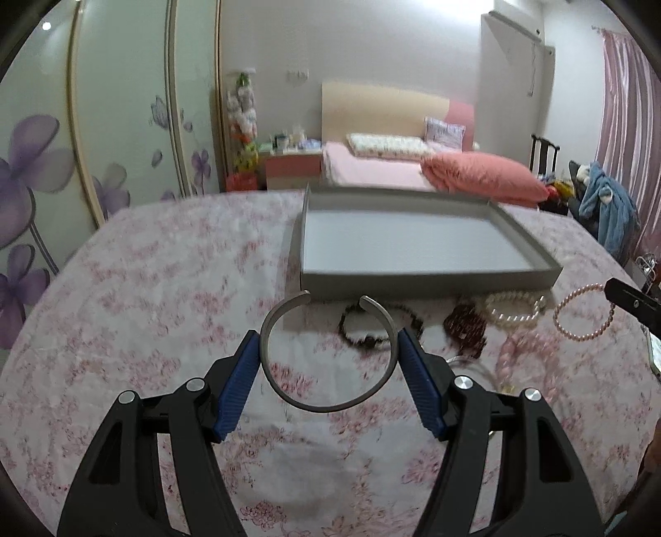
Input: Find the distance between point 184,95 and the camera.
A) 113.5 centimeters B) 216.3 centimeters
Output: A
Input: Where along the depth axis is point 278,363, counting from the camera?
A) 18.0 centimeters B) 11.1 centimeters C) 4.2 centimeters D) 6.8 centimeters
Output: A
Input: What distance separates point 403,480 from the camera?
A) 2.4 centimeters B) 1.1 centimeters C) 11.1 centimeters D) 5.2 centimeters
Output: C
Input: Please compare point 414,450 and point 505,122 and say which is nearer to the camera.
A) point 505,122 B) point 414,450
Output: B
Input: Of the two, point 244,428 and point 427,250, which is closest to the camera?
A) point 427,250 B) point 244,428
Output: B
